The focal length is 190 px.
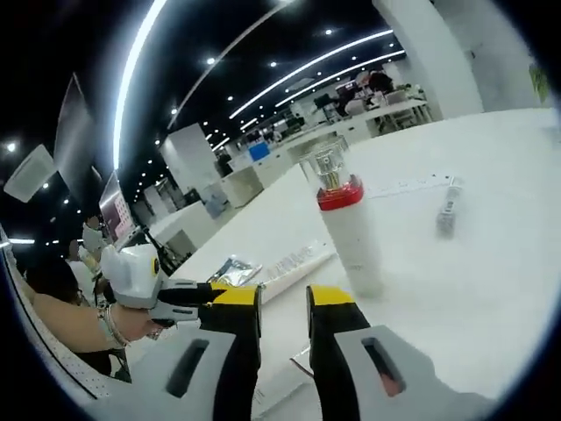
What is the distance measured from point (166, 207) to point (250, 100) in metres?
4.015

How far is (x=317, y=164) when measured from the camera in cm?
13.8

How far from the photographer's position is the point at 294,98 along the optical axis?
4862mm

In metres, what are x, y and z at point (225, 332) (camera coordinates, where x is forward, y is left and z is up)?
(0.061, 0.024, -0.052)

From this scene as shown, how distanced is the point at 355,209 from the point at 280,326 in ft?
0.567

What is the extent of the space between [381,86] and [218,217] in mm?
4476

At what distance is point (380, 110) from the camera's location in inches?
82.39

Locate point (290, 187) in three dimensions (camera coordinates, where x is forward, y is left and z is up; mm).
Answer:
(718, -25, 75)

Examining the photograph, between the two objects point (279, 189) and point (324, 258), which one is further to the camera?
point (279, 189)

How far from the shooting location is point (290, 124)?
5110mm

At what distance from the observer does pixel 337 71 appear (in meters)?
4.138

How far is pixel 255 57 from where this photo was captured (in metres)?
2.835

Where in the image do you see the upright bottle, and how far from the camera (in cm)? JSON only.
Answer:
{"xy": [347, 224], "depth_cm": 14.1}

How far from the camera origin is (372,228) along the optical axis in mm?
144

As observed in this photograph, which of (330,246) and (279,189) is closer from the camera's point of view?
(330,246)

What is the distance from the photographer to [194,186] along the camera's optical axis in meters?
4.420

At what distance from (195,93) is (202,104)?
2.411ft

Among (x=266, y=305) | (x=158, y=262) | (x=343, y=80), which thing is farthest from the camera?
(x=343, y=80)
